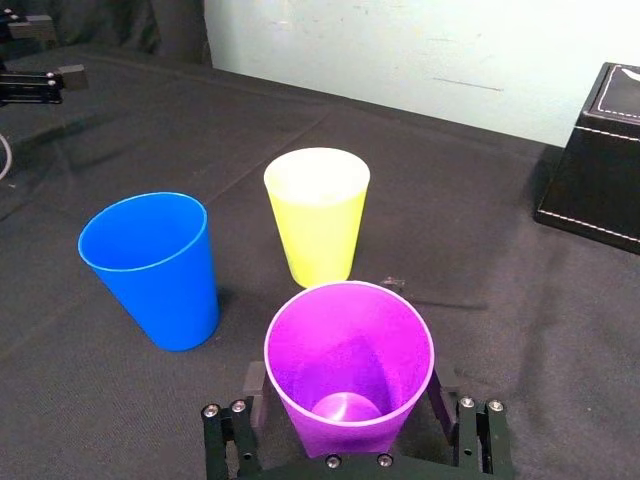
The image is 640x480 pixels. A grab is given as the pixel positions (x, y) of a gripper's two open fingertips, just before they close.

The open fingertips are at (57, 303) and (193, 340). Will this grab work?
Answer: No

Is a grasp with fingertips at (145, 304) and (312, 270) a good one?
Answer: No

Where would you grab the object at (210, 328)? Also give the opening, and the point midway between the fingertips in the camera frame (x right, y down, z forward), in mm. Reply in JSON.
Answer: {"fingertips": [[81, 299], [233, 241]], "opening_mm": 86, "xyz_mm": [-91, 12, 221]}

